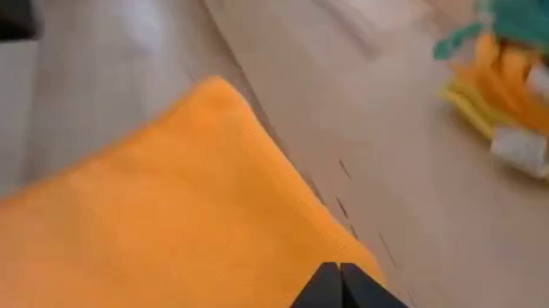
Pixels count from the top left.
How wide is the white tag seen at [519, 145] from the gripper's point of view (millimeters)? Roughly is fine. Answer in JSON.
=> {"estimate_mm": 15}
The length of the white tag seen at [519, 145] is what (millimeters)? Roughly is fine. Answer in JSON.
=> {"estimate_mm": 21}
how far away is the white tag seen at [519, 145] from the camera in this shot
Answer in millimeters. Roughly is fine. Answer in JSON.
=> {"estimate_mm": 149}
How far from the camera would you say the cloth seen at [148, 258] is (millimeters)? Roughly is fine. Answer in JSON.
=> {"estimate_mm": 158}
